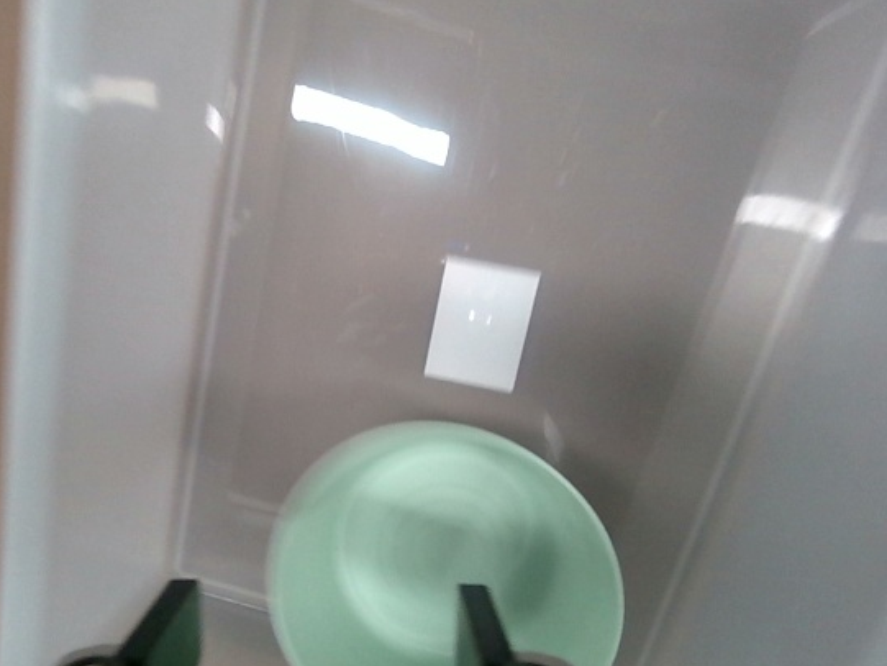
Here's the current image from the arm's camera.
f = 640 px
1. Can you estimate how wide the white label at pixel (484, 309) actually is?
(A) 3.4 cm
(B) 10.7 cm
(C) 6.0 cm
A
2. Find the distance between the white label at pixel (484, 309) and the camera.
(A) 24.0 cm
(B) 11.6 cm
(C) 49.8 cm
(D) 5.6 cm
A
